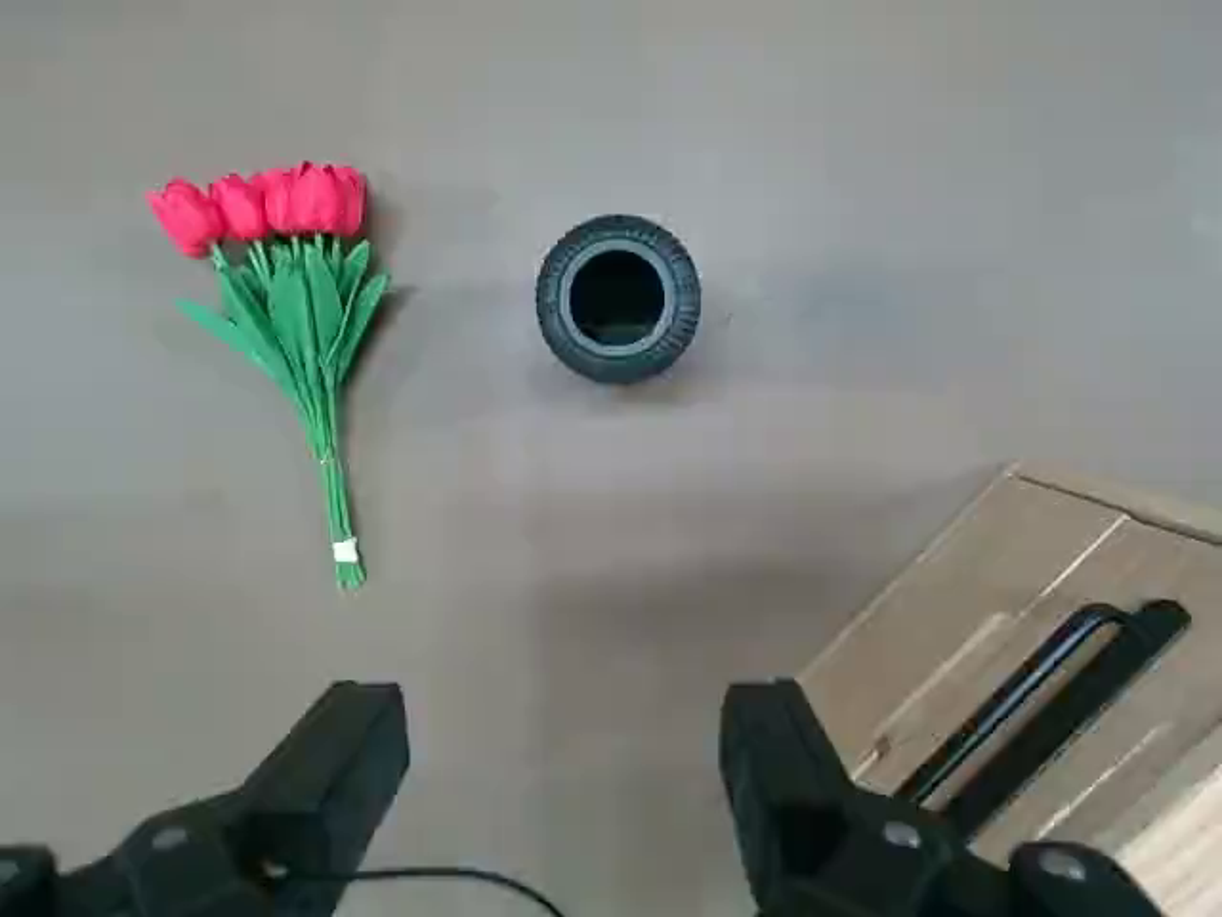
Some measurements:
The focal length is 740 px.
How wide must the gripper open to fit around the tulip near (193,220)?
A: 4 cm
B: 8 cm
A
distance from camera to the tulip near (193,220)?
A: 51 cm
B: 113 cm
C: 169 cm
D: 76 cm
A
